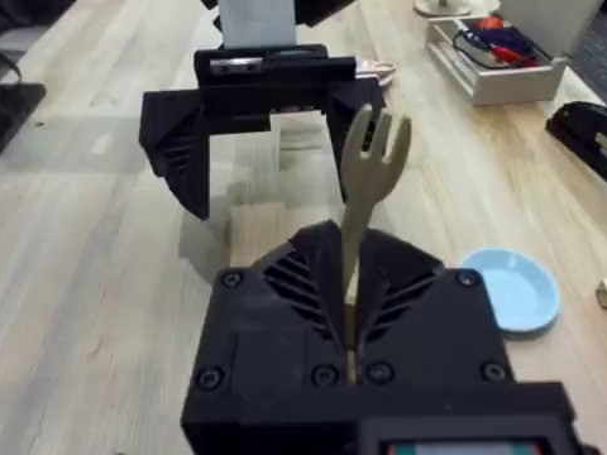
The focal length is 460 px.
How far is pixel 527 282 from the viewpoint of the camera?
0.35 meters

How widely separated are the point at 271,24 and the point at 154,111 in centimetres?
10.7

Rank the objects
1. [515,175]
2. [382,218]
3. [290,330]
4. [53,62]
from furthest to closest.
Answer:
[53,62], [515,175], [382,218], [290,330]

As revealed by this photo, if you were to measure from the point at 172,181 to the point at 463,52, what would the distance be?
413 mm

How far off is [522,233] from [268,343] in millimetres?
345

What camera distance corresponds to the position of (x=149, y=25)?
76.8 cm

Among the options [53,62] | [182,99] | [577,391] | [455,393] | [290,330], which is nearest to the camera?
[455,393]

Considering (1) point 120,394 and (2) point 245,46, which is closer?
(1) point 120,394

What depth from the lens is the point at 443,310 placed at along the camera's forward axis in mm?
129

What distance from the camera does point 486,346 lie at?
117 millimetres

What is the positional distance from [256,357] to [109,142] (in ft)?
1.54

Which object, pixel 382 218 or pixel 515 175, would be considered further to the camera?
pixel 515 175

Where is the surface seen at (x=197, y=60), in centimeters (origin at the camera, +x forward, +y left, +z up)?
(34.6, 7.7, 12.3)

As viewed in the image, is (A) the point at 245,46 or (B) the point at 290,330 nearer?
(B) the point at 290,330

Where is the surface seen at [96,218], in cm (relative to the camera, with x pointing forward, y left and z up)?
(44.5, 18.9, 0.9)

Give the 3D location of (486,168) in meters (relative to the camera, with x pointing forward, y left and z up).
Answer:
(0.474, -0.193, 0.062)

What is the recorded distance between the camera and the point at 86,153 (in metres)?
0.51

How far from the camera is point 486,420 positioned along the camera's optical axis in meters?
0.09

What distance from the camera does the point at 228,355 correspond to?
0.390ft

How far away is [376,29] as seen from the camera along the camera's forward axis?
0.78m

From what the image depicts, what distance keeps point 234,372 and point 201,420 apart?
0.01 meters

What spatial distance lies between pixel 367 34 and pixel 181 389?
0.66 meters

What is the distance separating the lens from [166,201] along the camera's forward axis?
1.507ft
